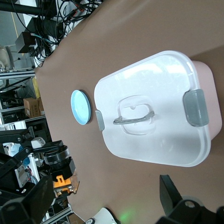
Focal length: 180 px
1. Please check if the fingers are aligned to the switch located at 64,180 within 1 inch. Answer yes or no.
no
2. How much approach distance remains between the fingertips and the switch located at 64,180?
about 3.2 inches
